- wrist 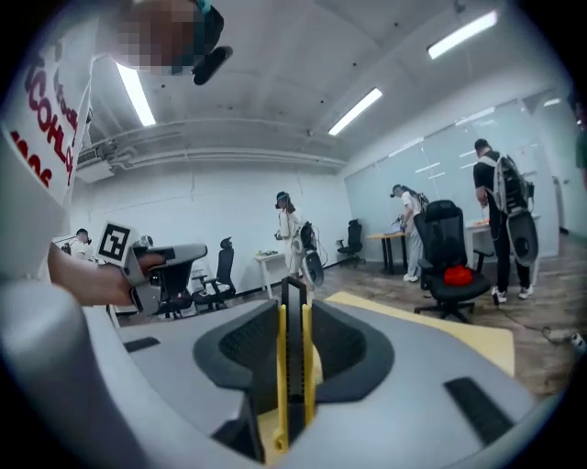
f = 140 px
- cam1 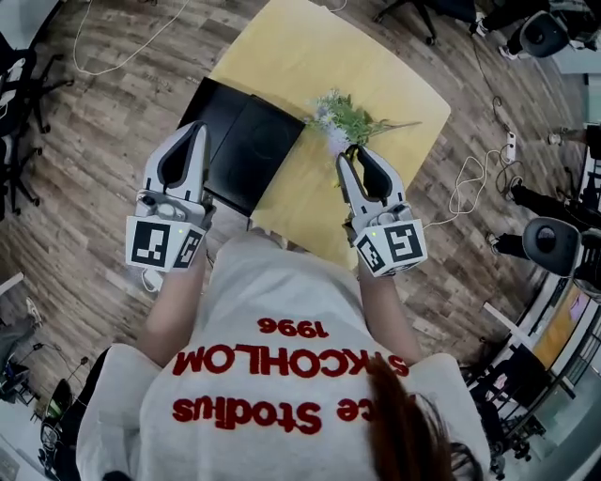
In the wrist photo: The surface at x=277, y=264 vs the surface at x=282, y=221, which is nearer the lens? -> the surface at x=282, y=221
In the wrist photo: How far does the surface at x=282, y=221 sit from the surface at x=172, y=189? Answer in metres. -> 2.37 meters
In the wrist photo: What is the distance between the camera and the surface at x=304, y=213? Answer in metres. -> 3.29 meters
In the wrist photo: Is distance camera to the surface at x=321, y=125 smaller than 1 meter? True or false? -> false
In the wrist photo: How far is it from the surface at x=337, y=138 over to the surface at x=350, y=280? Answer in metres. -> 3.55 meters
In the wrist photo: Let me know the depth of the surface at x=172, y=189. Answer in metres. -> 2.11 meters
